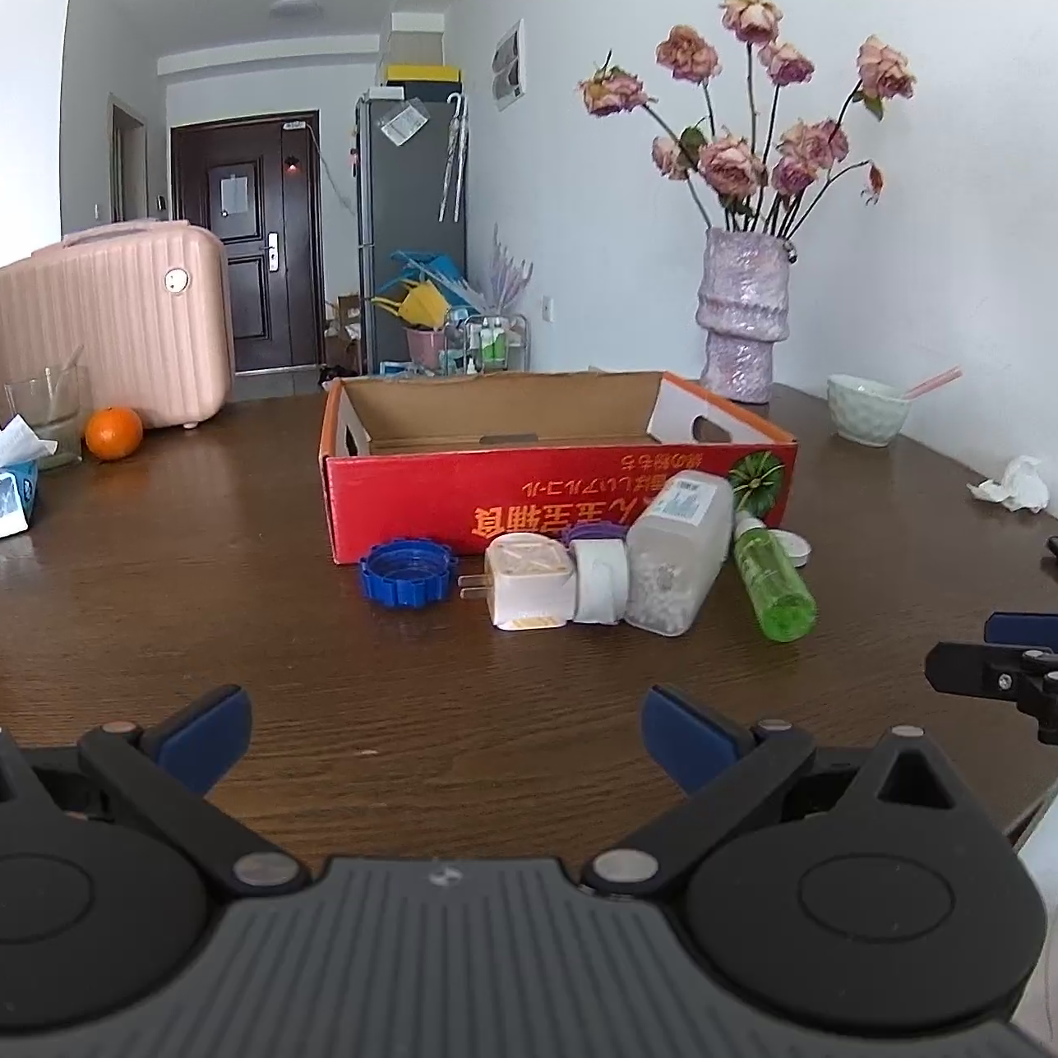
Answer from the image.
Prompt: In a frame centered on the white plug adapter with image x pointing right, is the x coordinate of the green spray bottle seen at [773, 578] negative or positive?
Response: positive

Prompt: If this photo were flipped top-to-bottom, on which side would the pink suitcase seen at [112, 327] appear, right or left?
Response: left

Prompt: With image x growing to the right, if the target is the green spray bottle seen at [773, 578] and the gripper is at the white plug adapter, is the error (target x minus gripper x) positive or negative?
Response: positive

